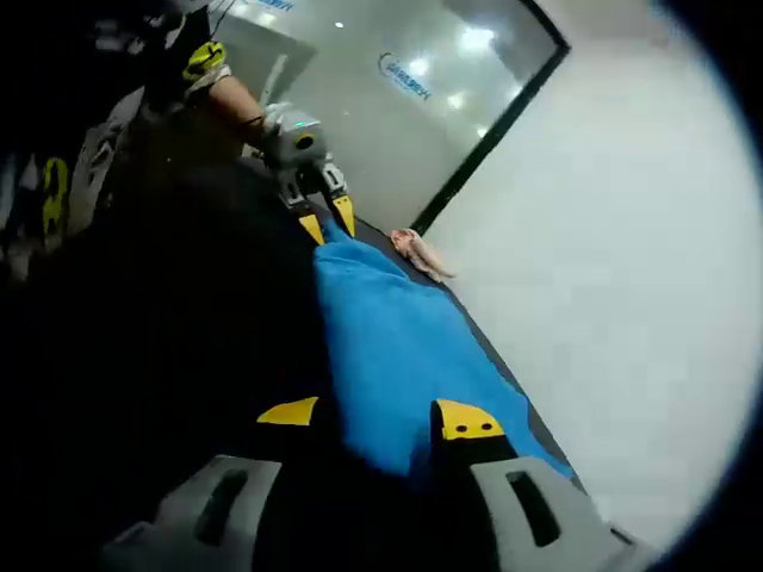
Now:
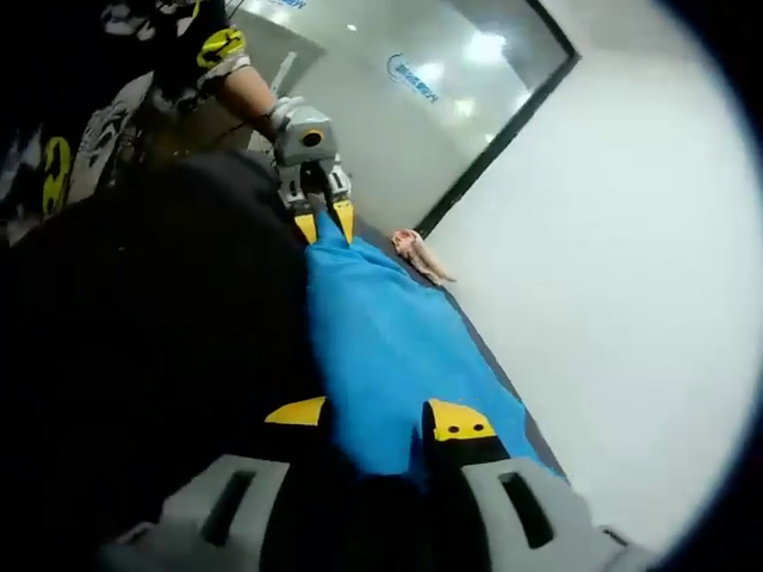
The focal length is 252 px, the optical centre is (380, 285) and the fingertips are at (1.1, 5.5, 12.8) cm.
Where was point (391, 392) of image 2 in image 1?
[397, 392]
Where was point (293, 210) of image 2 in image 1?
[296, 211]
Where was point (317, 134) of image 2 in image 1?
[309, 137]
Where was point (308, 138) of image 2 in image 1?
[301, 142]
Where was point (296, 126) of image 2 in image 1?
[288, 132]
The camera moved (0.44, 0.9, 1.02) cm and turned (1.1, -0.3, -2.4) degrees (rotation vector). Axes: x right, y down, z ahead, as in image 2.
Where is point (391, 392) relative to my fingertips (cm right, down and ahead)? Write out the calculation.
Same point in image 1: (397, 392)
Lens distortion: small
With the camera's turn undone = (397, 392) rotated by (-1.1, 0.3, 2.4) degrees = (394, 398)
Disparity in y = 398 − 392 = 6 px, too small to triangulate
Estimated depth ≈ 11.9 cm
Right of the camera ≈ 0.5 cm
Down from the camera ≈ 5.4 cm
From the fingertips = (right, down, depth) − fingertips = (0.5, 5.4, 11.9) − (1.1, 5.5, 12.8) = (-0.6, -0.1, -0.9) cm
Between the fingers? yes
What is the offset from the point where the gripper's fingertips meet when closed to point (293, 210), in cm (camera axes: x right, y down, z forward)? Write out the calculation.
Same point in image 1: (296, 211)
Lens distortion: small
With the camera's turn undone = (296, 211) rotated by (-1.1, 0.3, 2.4) degrees = (301, 213)
Disparity in x = 301 − 293 = 8 px, too small to triangulate
Estimated depth ≈ 27.3 cm
Right of the camera ≈ -10.2 cm
Down from the camera ≈ -8.9 cm
From the fingertips = (right, down, depth) − fingertips = (-10.2, -8.9, 27.3) − (1.1, 5.5, 12.8) = (-11.3, -14.4, 14.5) cm
Between the fingers? no
